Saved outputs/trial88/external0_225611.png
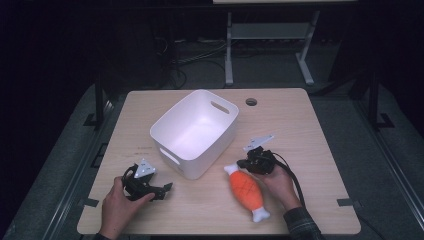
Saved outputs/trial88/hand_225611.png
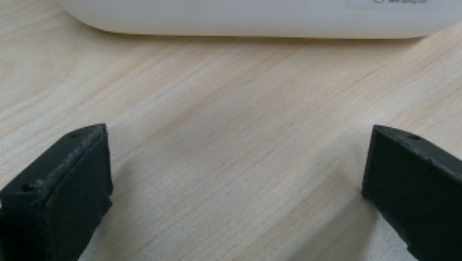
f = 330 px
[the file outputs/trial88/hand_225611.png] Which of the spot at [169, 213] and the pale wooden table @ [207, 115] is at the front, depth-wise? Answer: Going with the spot at [169, 213].
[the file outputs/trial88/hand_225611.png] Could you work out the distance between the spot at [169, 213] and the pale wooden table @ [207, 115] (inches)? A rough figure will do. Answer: ~2 inches
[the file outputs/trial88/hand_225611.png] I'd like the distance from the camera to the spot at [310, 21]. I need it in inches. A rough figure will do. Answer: About 6 inches.
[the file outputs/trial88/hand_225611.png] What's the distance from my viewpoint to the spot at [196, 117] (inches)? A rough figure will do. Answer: Looks like 6 inches.
